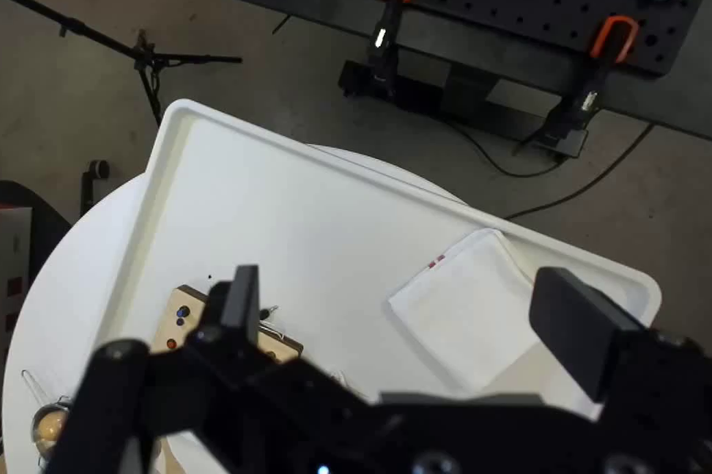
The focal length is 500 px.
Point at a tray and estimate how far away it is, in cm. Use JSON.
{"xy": [253, 198], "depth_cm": 69.4}
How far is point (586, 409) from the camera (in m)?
0.59
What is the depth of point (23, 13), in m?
1.78
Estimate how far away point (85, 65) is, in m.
1.73
